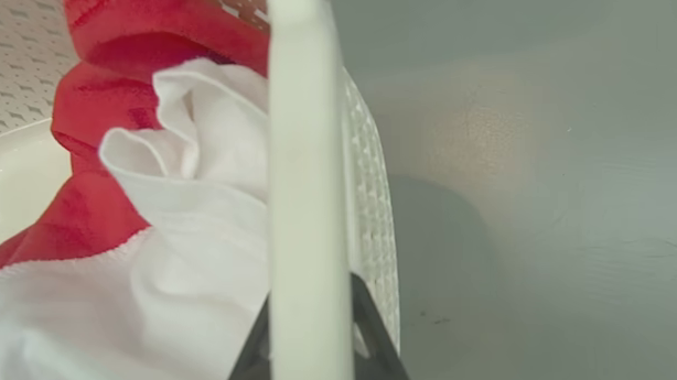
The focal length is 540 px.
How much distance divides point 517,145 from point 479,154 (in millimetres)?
14

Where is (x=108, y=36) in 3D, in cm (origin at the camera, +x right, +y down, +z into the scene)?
(-6.4, -4.3, 15.3)

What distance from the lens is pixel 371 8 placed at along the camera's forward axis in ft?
0.705

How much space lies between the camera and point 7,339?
12.4 centimetres

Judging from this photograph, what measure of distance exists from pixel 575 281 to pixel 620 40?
8.4 cm

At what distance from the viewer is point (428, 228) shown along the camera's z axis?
7.96 inches

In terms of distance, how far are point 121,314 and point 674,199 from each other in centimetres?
17.5

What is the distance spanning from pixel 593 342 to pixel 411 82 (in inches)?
4.49

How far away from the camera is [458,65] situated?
0.666 feet

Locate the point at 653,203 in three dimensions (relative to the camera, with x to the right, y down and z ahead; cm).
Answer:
(10.6, 0.5, 18.1)

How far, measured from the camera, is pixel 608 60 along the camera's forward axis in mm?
188

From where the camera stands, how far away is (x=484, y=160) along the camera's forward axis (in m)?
0.198

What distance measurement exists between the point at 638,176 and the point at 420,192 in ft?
0.243

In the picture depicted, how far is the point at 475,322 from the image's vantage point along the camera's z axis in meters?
0.195

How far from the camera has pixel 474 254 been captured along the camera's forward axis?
0.197 m

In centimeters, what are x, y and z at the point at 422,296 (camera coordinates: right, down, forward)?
(3.2, 4.0, 20.0)

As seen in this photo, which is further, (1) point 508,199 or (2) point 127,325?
(1) point 508,199

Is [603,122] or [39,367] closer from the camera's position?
[39,367]

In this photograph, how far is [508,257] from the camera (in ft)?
0.634

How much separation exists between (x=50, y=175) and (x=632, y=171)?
240 mm

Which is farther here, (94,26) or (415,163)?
(415,163)
